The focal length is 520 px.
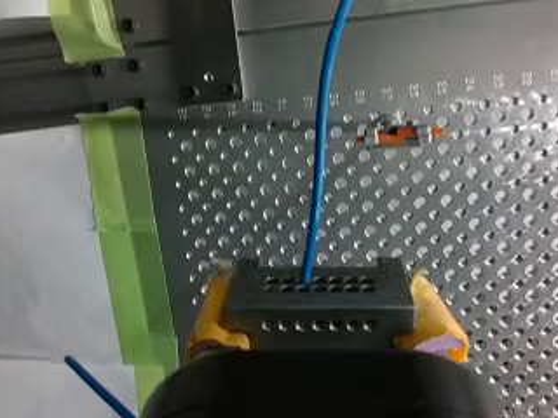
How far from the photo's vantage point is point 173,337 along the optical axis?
45.5cm

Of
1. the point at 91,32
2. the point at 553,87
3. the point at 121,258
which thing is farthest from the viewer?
the point at 121,258

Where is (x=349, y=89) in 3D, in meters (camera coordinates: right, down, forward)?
(0.053, -0.090, 0.395)

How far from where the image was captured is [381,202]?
1.330 ft

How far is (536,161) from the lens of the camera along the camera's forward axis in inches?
15.03

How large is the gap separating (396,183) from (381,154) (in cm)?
2.6

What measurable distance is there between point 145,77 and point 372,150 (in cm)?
18.5

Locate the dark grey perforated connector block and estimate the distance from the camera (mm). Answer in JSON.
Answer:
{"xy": [323, 291], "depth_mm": 120}

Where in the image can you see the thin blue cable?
(319,148)

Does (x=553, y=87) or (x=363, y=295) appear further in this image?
(x=553, y=87)

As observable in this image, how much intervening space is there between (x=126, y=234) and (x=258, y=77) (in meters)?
0.17

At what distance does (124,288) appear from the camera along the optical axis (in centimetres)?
45.4

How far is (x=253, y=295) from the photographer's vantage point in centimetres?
11.9

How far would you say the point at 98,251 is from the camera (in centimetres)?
45.3

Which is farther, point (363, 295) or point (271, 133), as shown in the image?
point (271, 133)

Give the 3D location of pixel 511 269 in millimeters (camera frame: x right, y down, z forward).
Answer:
(181, 47, 398)

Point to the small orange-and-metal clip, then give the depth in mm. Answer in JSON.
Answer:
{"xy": [396, 134], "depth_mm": 244}

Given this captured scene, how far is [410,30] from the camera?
0.38 m

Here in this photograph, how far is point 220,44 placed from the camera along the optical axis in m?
0.40

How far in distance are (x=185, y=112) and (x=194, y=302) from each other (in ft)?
0.52
